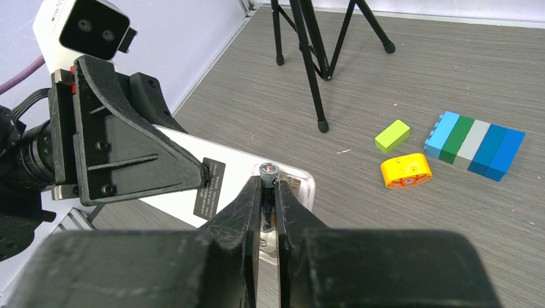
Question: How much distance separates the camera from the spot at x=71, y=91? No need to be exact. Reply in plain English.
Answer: Close to 0.19 metres.

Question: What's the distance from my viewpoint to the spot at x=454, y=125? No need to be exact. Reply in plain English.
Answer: Its depth is about 0.40 metres.

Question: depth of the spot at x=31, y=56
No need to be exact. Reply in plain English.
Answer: It's about 0.50 metres away.

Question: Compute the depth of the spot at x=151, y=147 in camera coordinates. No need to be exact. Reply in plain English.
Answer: The spot at x=151, y=147 sits about 0.17 metres away.

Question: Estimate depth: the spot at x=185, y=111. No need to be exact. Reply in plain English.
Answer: Estimated at 0.68 metres.

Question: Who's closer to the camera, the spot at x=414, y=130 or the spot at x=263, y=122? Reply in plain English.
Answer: The spot at x=414, y=130, it seems.

